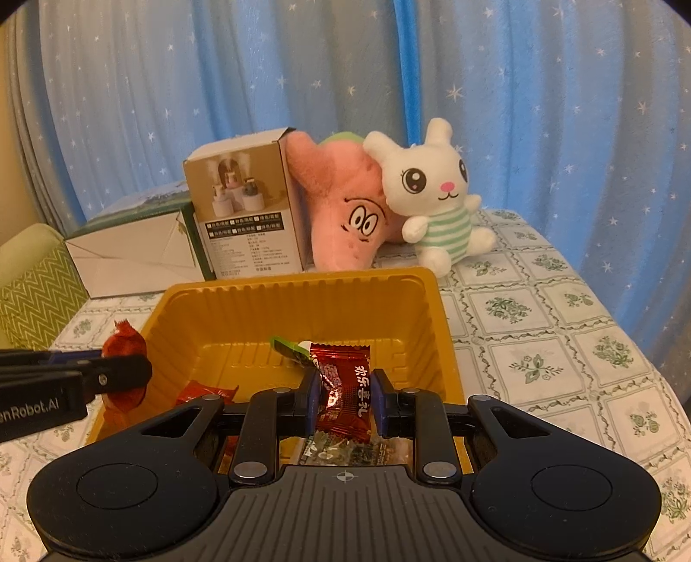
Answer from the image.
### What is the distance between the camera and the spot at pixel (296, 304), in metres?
0.302 metres.

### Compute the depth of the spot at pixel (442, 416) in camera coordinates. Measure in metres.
0.079 metres from the camera.

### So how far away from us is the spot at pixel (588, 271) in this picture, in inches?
Somewhere near 23.8 inches.

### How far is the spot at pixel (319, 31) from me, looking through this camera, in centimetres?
It's 44.6 centimetres away.

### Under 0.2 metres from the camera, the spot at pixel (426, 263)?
no

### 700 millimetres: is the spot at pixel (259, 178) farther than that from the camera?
no

